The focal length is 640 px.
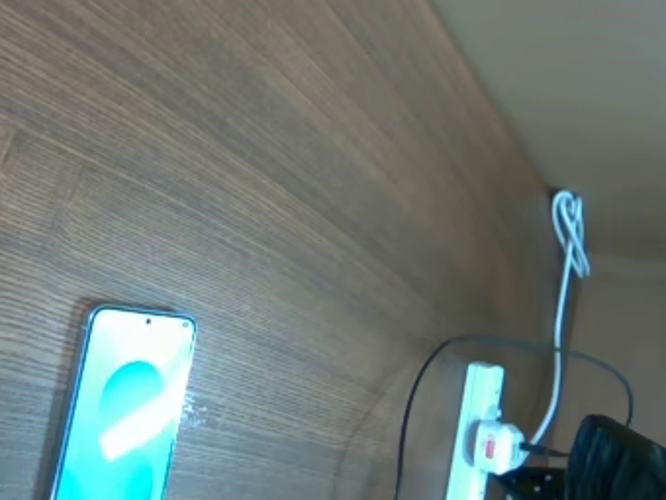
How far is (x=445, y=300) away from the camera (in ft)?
2.113

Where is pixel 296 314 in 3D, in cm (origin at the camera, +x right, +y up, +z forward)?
(-2.6, -4.5, 44.2)

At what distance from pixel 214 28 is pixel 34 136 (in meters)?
0.130

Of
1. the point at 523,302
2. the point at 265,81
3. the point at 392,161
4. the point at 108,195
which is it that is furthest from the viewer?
the point at 523,302

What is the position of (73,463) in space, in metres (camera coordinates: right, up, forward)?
(-0.124, -0.102, 0.295)

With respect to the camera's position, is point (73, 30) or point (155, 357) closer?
point (73, 30)

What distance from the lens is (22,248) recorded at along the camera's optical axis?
0.883ft

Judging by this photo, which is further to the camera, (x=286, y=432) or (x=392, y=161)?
(x=392, y=161)

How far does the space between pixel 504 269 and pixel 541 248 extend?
0.432ft

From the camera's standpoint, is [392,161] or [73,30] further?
[392,161]

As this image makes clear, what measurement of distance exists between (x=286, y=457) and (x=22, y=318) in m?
0.233

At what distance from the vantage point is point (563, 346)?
3.263 feet

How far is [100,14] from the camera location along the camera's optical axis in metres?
0.290

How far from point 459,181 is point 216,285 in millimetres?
347

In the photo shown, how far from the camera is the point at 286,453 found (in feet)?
1.464

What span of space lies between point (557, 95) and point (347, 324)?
0.345m

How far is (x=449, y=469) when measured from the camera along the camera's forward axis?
68.9cm

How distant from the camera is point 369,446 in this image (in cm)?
54.3

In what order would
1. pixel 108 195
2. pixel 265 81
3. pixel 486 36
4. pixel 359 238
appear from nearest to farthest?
pixel 108 195 → pixel 265 81 → pixel 359 238 → pixel 486 36

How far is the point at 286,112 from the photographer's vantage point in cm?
41.2

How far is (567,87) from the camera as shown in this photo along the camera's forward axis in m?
0.644

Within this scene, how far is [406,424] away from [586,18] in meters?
0.384

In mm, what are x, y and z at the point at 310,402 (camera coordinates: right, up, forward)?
(-18, -110, 466)
